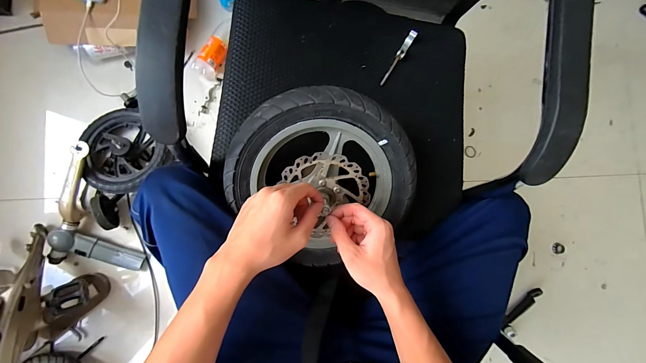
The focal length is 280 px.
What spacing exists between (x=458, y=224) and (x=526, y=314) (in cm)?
82.2

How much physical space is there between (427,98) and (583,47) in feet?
0.75

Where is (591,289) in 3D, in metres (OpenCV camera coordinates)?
(1.005, 0.404, 1.054)

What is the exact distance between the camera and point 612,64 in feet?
3.56

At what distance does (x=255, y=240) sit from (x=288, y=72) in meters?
0.34

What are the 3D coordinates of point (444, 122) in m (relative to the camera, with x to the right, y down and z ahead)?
(0.235, -0.115, 0.544)

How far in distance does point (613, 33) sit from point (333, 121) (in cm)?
138.4

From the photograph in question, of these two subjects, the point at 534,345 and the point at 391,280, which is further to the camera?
the point at 534,345

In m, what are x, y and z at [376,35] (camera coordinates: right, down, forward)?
(0.104, -0.286, 0.548)

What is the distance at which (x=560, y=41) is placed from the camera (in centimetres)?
36.1

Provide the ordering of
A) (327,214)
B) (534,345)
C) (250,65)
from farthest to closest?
(534,345)
(250,65)
(327,214)

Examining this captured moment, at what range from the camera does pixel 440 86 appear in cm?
54.9

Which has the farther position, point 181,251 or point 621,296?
point 621,296

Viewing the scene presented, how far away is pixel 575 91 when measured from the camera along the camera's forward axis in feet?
1.16

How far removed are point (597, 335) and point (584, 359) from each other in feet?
0.32

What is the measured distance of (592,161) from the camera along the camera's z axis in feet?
3.41

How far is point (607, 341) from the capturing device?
1032 millimetres

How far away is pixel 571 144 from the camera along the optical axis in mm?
362

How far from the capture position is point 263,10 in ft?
1.70

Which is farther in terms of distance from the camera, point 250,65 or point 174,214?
point 250,65

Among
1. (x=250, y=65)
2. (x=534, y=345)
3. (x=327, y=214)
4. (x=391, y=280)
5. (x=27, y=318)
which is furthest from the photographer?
(x=534, y=345)

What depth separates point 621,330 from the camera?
3.416 ft

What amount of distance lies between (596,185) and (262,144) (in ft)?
4.26
